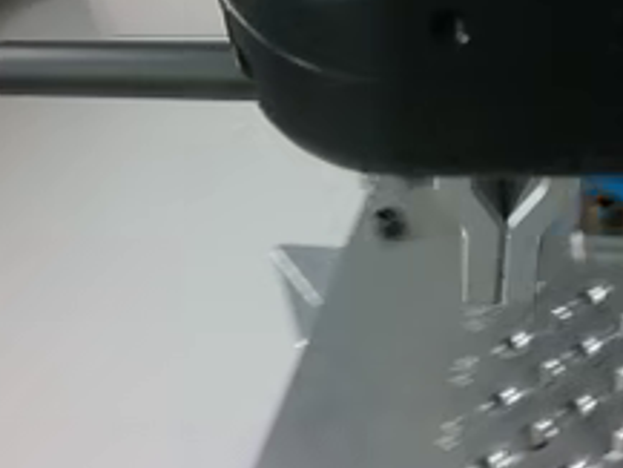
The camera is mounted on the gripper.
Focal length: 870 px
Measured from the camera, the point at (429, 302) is 26.2 cm away.
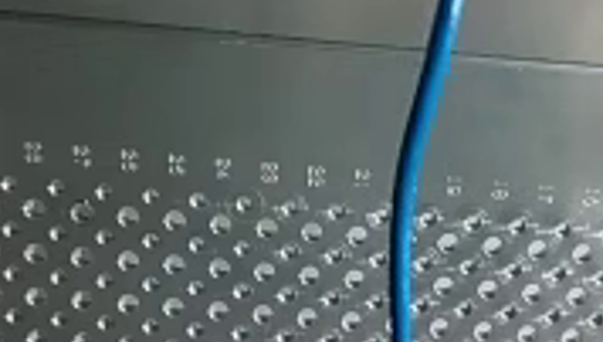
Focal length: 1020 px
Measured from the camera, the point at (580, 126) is 42.7 cm away.
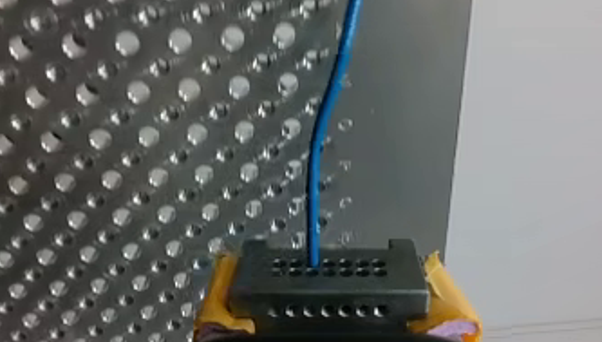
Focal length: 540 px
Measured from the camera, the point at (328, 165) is 24.0 cm away.
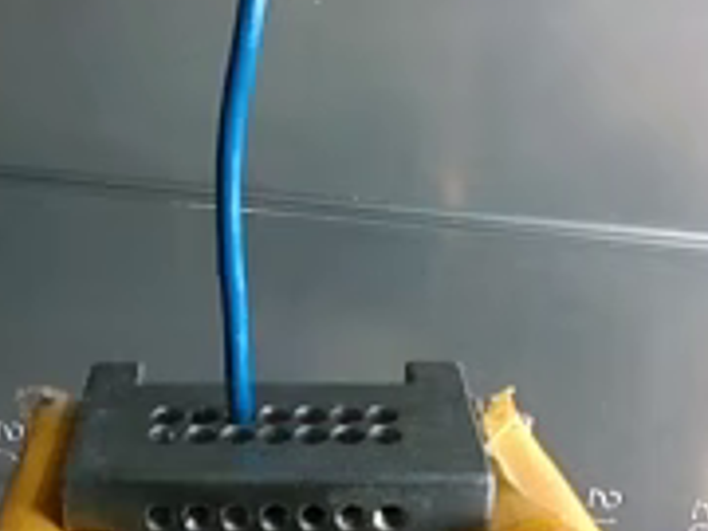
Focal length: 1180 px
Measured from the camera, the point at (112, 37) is 21.7 cm away.
